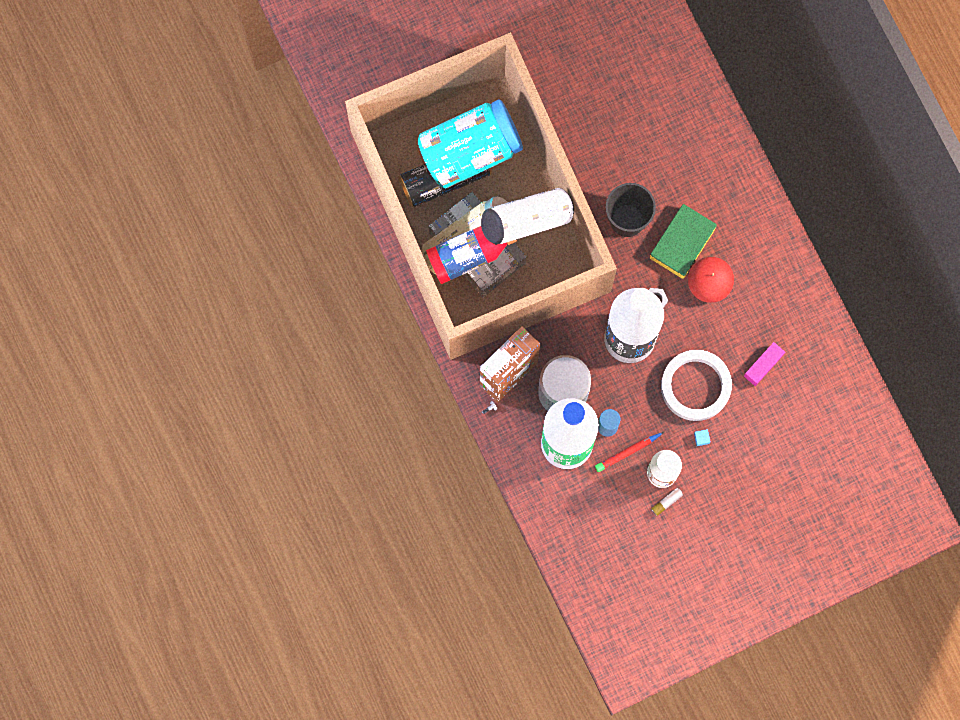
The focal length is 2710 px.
- closer to camera (the surface at (x=440, y=378) vs the marker @ (x=626, y=452)): marker @ (x=626, y=452)
- distance camera to the box @ (x=509, y=364) (meters): 3.8
- depth at the surface at (x=557, y=424) (meters): 3.8
- the surface at (x=414, y=143) camera depth (meters): 4.1
